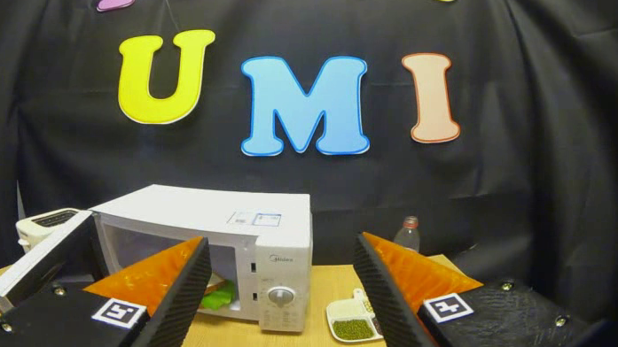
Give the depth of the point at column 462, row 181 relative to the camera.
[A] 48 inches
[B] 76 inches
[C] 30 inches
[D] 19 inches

[C]

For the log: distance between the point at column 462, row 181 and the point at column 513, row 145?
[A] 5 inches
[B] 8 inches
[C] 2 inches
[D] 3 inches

[B]

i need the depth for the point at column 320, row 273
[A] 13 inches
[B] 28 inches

[B]

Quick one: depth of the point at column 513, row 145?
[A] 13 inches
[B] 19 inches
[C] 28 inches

[C]

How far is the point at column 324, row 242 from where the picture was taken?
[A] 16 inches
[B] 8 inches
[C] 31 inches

[C]

